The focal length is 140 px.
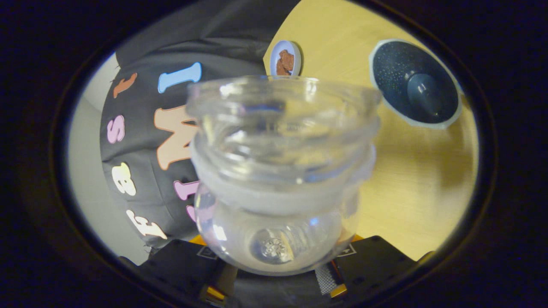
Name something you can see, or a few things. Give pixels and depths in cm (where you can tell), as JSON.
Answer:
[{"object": "dark blue cup", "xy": [415, 84]}, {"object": "yellow bench", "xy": [420, 180]}, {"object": "small round coaster", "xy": [286, 59], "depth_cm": 32.1}, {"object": "clear bottle", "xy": [278, 188]}]

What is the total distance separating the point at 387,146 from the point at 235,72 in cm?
75.9

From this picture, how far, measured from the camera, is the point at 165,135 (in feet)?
1.793

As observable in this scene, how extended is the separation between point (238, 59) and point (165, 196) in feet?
3.170

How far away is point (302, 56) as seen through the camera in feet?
0.970

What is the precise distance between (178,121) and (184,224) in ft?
2.255

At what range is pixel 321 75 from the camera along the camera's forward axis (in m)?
0.262

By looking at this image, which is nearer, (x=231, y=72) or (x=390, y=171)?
(x=390, y=171)

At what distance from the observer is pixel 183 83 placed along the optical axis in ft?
1.717

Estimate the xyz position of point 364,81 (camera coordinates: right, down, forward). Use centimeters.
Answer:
(14.5, -14.8, 16.1)

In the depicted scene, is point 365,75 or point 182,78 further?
point 182,78

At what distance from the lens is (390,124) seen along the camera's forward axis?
147mm

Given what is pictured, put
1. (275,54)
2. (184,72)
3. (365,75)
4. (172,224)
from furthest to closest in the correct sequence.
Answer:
(172,224) > (184,72) > (275,54) > (365,75)

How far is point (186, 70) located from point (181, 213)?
94.6 cm

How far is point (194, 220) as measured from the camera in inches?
25.37

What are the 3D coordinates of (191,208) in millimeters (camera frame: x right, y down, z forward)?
(-475, 314, 632)

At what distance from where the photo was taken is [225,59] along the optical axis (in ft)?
1.780

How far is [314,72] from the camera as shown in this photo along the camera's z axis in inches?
11.02
